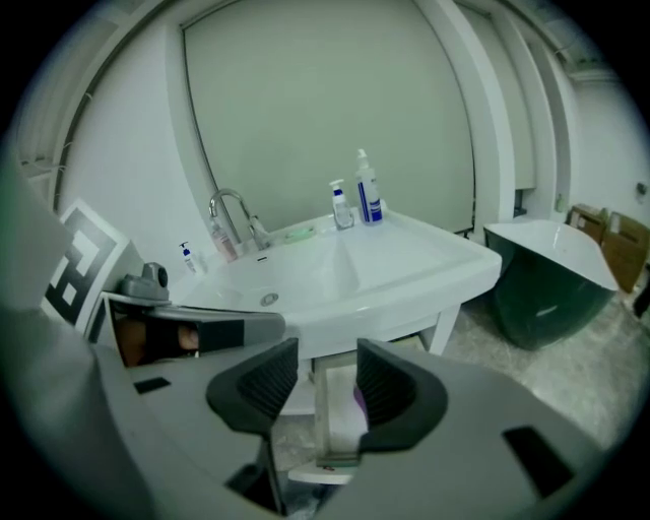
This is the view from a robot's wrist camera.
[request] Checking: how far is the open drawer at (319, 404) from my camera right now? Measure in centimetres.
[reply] Approx. 25.5 cm
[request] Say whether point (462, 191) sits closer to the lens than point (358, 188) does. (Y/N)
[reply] N
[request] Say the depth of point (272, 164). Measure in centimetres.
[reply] Approx. 64.4 cm
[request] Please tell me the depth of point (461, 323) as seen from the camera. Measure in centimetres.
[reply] Approx. 77.8 cm
